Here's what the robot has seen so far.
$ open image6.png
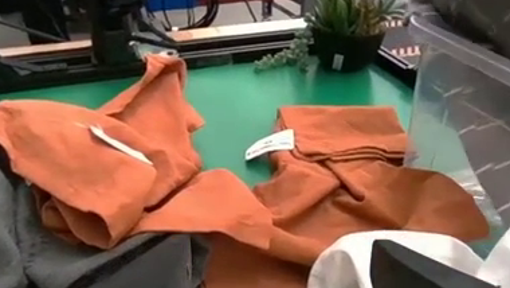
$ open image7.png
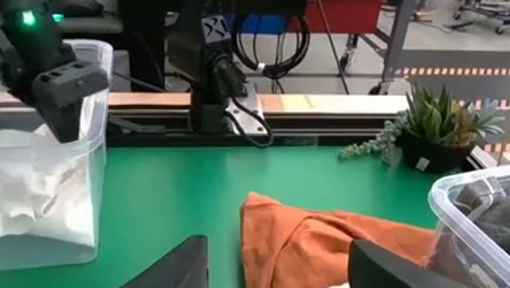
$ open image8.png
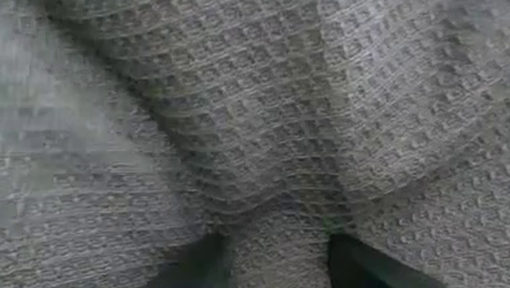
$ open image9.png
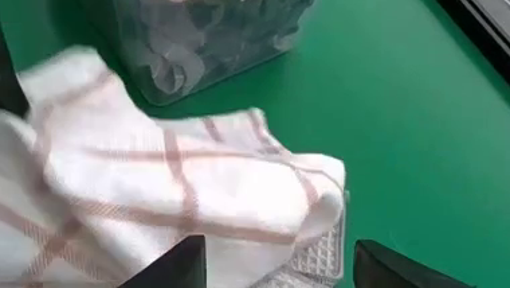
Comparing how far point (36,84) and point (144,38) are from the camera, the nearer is point (36,84).
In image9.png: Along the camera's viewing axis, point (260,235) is 200 mm out.
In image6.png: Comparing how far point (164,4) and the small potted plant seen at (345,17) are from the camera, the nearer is the small potted plant seen at (345,17).
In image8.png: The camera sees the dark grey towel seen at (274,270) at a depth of 110 mm.
